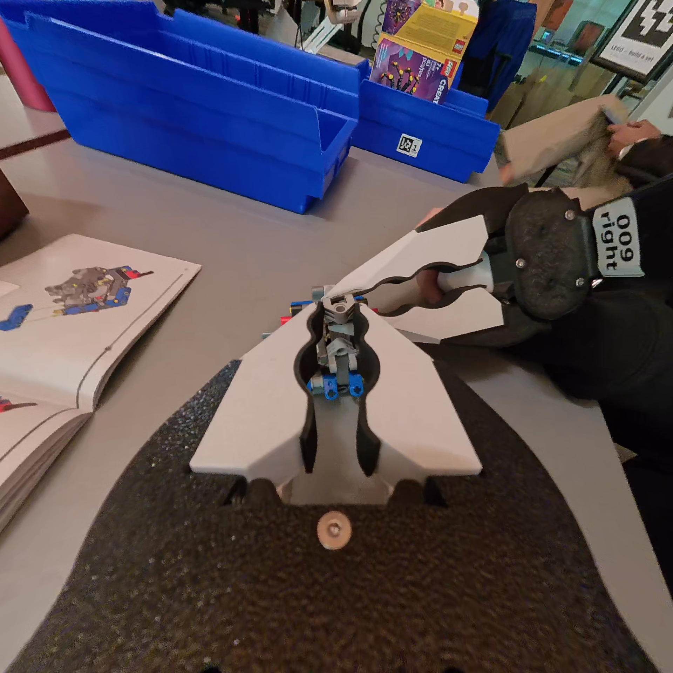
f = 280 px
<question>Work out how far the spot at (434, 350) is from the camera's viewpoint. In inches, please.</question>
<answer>9.2 in</answer>
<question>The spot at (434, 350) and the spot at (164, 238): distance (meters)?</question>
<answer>0.254 m</answer>
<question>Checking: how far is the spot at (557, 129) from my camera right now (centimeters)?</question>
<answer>100.0 cm</answer>
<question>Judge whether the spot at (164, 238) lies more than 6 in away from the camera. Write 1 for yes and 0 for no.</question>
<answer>1</answer>
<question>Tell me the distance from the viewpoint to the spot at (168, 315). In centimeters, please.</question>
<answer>20.3 cm</answer>
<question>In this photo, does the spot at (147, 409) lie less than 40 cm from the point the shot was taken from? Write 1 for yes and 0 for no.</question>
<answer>1</answer>
